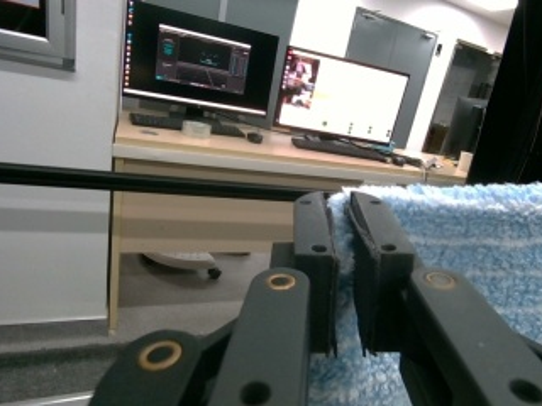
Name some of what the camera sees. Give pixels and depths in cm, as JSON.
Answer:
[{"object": "fluffy towel", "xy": [490, 254], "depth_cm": 11.8}]

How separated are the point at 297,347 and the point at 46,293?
144.1 cm

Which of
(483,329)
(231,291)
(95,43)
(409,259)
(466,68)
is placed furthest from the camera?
(466,68)

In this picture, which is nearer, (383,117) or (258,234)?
(258,234)

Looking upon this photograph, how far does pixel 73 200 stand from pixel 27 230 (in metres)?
0.160

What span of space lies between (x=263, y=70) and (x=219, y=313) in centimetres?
108.4

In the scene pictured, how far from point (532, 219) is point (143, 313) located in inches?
62.61

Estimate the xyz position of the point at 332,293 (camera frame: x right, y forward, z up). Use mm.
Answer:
(14, 81, -20)

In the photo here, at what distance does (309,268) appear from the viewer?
3.17 inches

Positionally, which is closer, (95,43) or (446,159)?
(95,43)

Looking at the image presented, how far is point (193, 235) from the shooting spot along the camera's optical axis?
139.8 centimetres

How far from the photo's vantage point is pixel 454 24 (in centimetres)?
468.9

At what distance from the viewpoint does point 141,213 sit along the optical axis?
1303 mm

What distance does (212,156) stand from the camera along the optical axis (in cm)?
125.4

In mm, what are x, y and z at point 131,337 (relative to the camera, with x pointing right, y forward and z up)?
(-513, 1395, -498)

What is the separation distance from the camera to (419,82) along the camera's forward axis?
4.815m

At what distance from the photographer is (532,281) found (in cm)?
11.9

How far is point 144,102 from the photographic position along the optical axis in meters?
1.539
